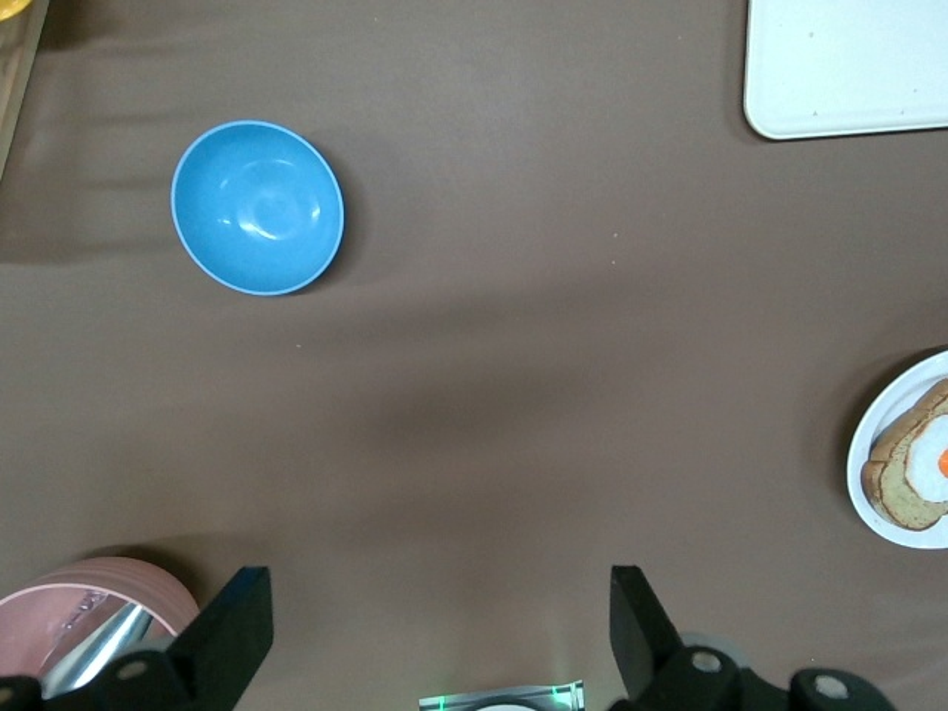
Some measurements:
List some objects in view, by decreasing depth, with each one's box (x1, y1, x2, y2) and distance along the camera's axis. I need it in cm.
- white plate: [847, 351, 948, 550], 57.2 cm
- pink cup: [0, 557, 198, 677], 57.1 cm
- bread slice: [861, 379, 948, 530], 56.8 cm
- silver metal utensil: [41, 603, 153, 699], 55.2 cm
- blue bowl: [170, 120, 344, 295], 49.4 cm
- white tray: [744, 0, 948, 139], 48.9 cm

